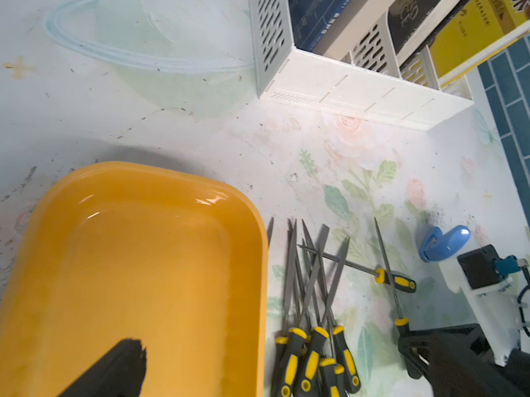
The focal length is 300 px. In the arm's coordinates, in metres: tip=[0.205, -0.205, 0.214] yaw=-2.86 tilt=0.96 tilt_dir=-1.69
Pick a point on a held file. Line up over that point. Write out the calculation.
Held file: at (381, 246)
Where the gripper would land: (167, 317)
Offset right in the image ≈ 0.266 m
Offset up in the image ≈ 0.076 m
Image right, in the arm's axes = (cos(yaw), sin(yaw)) = (cos(-2.86), sin(-2.86)) = (-0.961, -0.278)
Image up, in the arm's axes = (-sin(yaw), cos(yaw)) = (0.278, -0.961)
Move = offset right × image right + offset up × image up = 0.266 × (-0.961, -0.278) + 0.076 × (0.278, -0.961) = (-0.234, -0.147) m
Target = tip + move = (0.205, -0.205) + (-0.234, -0.147) = (-0.029, -0.352) m
Distance to move = √((-0.234)² + (-0.147)²) = 0.276 m
Lined up already (within 0.02 m)? 0.276 ≥ 0.02, so no
